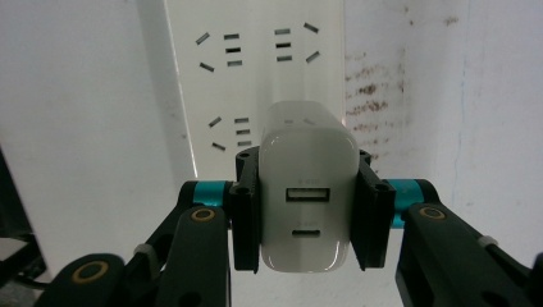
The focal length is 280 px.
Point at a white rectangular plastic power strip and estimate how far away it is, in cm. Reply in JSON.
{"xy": [259, 47], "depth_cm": 13.9}
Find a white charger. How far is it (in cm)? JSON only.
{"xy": [307, 155], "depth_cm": 8.2}
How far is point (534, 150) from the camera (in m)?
0.19
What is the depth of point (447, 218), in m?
0.07
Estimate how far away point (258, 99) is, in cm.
14.6
